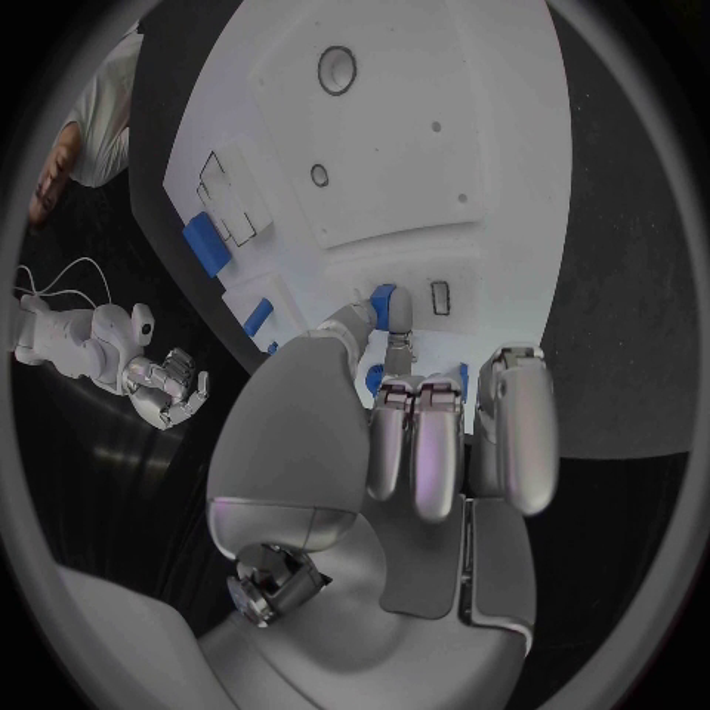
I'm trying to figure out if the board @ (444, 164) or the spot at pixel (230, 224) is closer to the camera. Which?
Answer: The board @ (444, 164) is closer to the camera.
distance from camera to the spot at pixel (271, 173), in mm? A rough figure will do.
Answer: It's roughly 117 mm from the lens.
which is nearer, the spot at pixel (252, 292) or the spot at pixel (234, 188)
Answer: That's the spot at pixel (234, 188).
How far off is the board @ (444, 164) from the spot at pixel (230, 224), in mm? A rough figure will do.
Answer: approx 174 mm
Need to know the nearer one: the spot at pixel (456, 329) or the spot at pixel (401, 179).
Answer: That would be the spot at pixel (401, 179).
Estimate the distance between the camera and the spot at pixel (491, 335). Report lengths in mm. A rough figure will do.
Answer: Roughly 131 mm from the viewpoint.
